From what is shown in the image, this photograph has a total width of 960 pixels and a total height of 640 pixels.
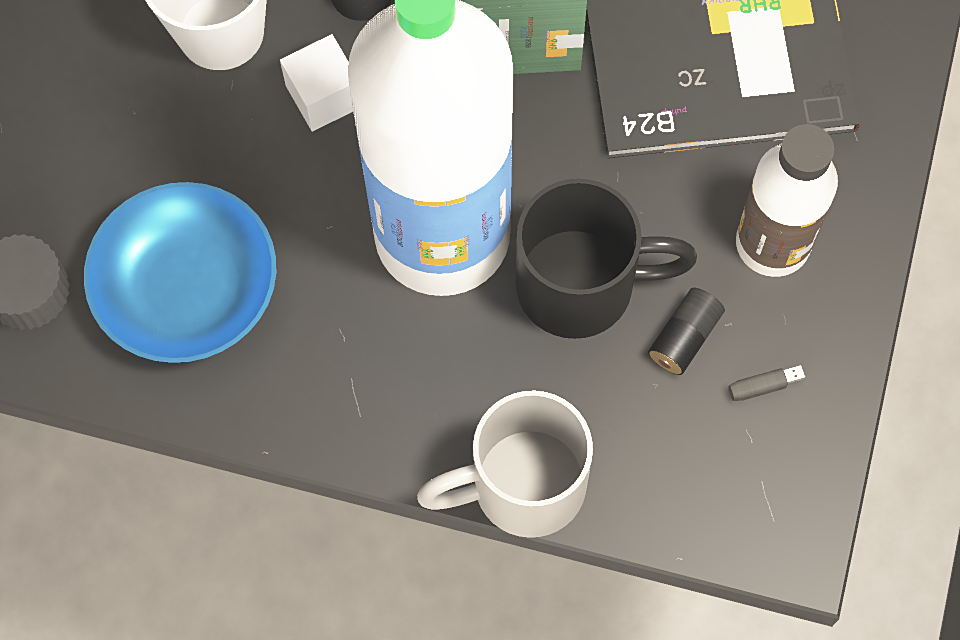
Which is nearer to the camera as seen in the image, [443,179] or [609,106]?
[443,179]

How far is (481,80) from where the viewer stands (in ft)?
3.263

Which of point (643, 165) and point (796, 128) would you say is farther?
point (643, 165)

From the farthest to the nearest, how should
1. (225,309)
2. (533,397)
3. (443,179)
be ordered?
1. (225,309)
2. (533,397)
3. (443,179)

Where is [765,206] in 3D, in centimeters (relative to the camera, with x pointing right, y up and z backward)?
(17.0, 6.8, -114.1)

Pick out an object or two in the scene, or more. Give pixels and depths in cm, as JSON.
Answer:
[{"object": "bowl", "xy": [180, 272], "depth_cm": 122.8}, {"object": "cube", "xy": [319, 82], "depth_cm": 123.4}]

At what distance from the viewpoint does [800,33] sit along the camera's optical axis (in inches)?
50.08

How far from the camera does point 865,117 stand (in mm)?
1264

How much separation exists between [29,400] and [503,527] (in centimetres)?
30.9

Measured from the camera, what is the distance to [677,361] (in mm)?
1185

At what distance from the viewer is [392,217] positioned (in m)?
1.124

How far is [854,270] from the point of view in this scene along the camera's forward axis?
1.229 m

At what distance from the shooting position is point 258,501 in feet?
6.317

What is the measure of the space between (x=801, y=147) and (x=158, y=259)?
1.368 feet

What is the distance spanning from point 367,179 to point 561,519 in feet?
0.769

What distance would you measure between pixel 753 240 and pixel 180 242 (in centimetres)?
36.6

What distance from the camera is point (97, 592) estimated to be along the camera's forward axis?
74.67 inches

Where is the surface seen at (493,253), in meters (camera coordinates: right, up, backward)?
(0.008, 0.042, -1.197)
